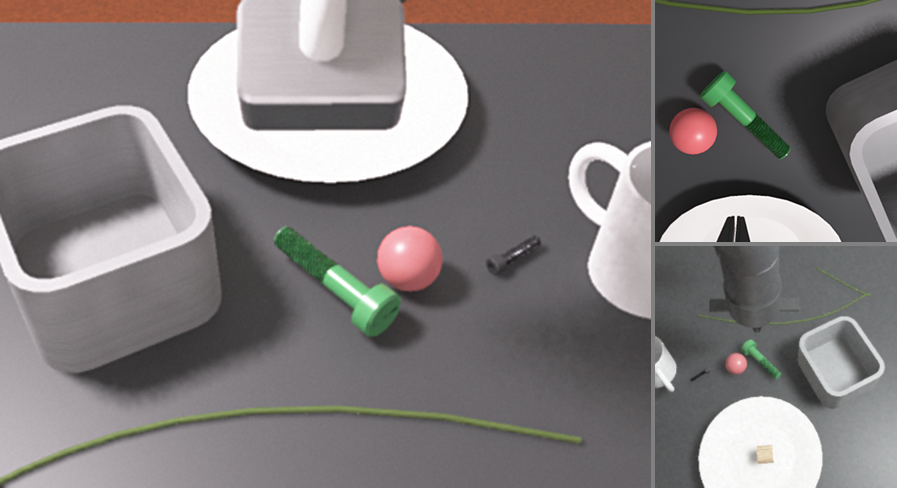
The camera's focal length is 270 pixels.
Out of the ball seen at (693, 130) and the point at (871, 138), the one further from the camera is the point at (871, 138).
The scene depth at the bolt seen at (743, 113) is 0.23 m.
The range from the camera to the point at (839, 29) is 0.22 m.
